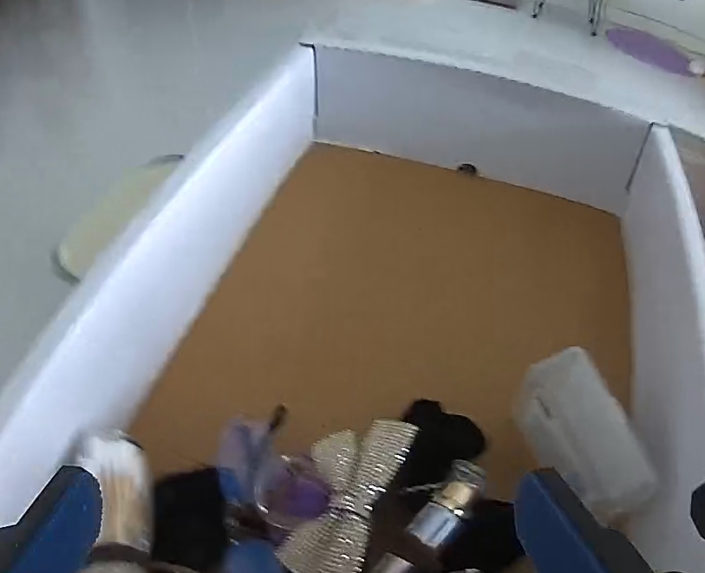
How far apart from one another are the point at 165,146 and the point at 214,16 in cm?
111.4

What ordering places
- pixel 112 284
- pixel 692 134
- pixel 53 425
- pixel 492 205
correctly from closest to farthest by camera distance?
pixel 53 425 → pixel 112 284 → pixel 492 205 → pixel 692 134

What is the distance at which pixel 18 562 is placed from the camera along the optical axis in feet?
0.209

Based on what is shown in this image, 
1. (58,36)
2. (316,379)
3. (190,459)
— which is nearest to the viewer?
(190,459)

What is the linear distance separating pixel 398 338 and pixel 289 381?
76 millimetres

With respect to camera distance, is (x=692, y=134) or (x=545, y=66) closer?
(x=692, y=134)

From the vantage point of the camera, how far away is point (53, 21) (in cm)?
239.4

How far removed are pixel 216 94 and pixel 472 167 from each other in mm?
1498

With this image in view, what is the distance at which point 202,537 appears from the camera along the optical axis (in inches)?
9.19

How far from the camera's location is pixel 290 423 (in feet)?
0.977

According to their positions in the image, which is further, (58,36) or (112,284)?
(58,36)

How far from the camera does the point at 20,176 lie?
1438mm

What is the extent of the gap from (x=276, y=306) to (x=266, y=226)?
0.079 m

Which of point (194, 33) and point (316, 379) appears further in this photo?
point (194, 33)

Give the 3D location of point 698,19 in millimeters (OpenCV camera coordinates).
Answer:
(1838, -1420, 2114)

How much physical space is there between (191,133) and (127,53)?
0.814m

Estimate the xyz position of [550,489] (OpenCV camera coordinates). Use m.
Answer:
(0.040, 0.039, 0.095)

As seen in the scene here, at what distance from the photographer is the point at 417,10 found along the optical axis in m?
2.242

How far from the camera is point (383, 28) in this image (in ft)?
6.831

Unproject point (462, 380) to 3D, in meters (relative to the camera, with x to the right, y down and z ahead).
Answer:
(0.068, 0.057, 0.321)

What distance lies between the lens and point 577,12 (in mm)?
2354

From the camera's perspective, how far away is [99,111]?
167.3cm

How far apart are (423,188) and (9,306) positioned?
3.619 feet
